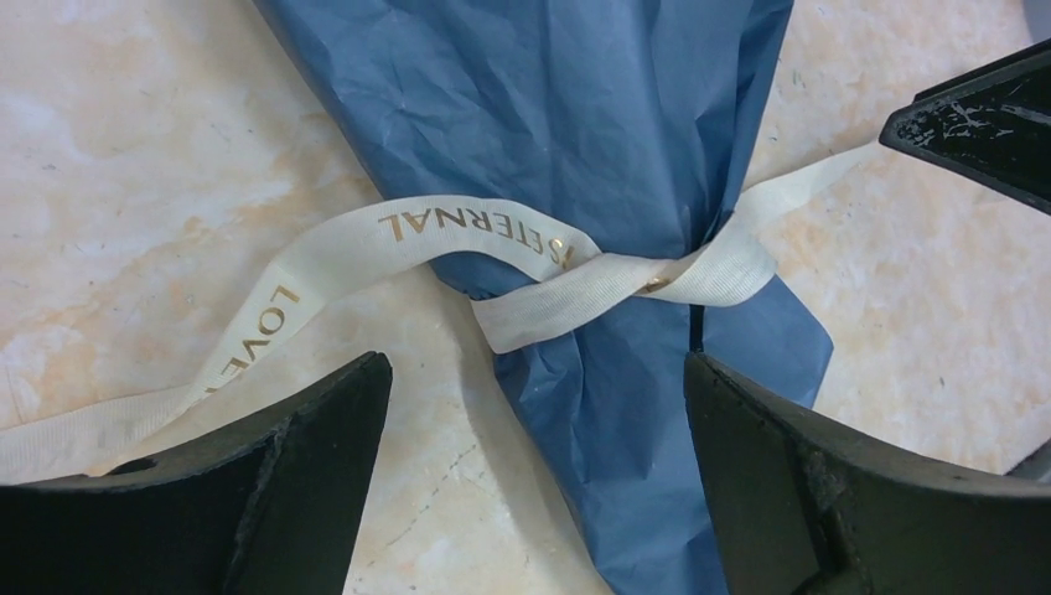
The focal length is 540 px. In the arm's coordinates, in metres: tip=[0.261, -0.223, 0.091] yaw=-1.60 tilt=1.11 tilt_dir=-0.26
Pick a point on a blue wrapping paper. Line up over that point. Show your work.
Blue wrapping paper: at (574, 108)
Where the gripper would land: (455, 378)
Error right in the picture: about 0.015 m
Error up in the picture: about 0.082 m
Picture right, in the arm's axes = (cos(yaw), sin(yaw)) = (cos(-1.60), sin(-1.60)) = (-0.029, -1.000)
Picture up, in the arm's axes = (-sin(yaw), cos(yaw)) = (1.000, -0.029)
Move = error right * picture right + error up * picture up = 0.015 * (-0.029, -1.000) + 0.082 * (1.000, -0.029) = (0.082, -0.017) m
Goal = tip + move = (0.261, -0.223) + (0.082, -0.017) = (0.343, -0.240) m
Distance to move = sqrt(0.082^2 + (-0.017)^2) = 0.084 m
Already lined up (within 0.02 m)? 0.084 >= 0.02, so no
